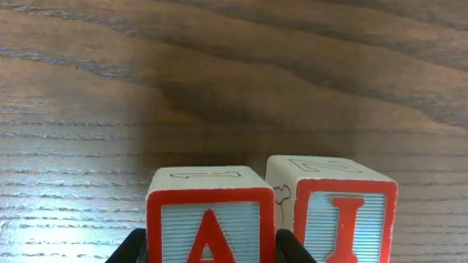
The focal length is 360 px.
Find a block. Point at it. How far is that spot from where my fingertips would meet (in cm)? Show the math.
Where the fingertips would meet: at (205, 248), depth ≈ 9.5 cm
Block: at (210, 202), depth ≈ 8.0 cm
Forward = object depth - fingertip depth = 8.0 - 9.5 = -1.5 cm
Right of the fingertips ≈ 0.1 cm
Down from the fingertips ≈ -1.6 cm
Straight-line distance = √(forward² + right² + down²) = √((-1.5)² + 0.1² + (-1.6)²) = 2.2 cm
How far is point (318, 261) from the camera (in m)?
0.099
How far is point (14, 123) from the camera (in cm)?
11.6
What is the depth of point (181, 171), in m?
0.107
